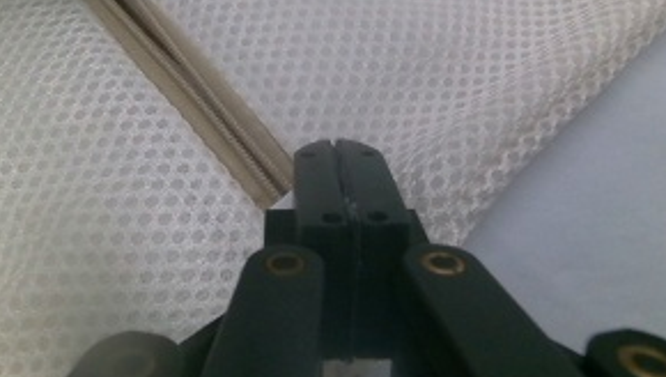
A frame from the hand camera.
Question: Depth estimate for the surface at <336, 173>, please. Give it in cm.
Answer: Its depth is about 9.3 cm.

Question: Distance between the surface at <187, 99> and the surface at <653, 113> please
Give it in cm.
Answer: My estimate is 12.7 cm.

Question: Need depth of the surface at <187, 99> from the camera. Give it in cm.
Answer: About 11.7 cm.

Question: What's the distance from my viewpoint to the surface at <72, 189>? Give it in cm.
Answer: Somewhere near 9.7 cm.

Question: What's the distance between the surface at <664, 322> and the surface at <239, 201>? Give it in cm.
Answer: Roughly 10.0 cm.

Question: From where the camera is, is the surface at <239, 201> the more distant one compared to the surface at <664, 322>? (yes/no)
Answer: No

